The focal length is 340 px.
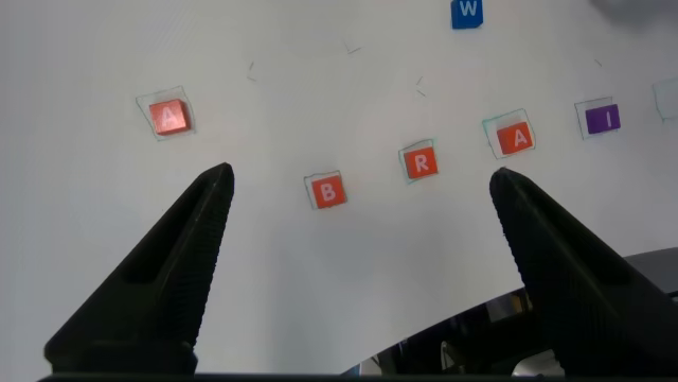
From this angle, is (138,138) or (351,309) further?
(351,309)

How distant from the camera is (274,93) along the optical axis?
36.4 cm

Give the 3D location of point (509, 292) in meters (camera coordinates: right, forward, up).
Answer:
(0.214, 0.412, -0.124)

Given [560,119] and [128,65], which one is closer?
[128,65]

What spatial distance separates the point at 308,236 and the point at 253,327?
0.116 meters

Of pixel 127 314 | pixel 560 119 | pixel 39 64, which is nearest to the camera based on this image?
pixel 127 314

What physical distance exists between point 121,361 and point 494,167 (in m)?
0.412

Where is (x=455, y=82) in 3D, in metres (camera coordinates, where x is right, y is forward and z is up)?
(0.140, 0.389, 0.123)

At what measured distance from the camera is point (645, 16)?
0.420 meters

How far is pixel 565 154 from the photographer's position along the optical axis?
1.356 feet

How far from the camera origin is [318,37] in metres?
0.367

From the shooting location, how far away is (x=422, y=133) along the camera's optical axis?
1.270ft

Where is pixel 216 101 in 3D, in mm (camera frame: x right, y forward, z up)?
(-121, 356, 92)

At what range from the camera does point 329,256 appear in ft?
1.245

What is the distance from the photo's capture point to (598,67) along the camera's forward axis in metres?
0.414

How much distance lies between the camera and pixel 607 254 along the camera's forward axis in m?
0.087

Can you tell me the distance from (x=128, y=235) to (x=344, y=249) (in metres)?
0.227

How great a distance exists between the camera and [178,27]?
1.142 ft

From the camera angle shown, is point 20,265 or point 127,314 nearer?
point 127,314

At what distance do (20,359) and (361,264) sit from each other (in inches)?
14.17

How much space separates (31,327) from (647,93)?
0.751 metres

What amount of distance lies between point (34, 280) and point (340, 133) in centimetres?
34.6

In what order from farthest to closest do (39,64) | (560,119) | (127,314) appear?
(560,119), (39,64), (127,314)
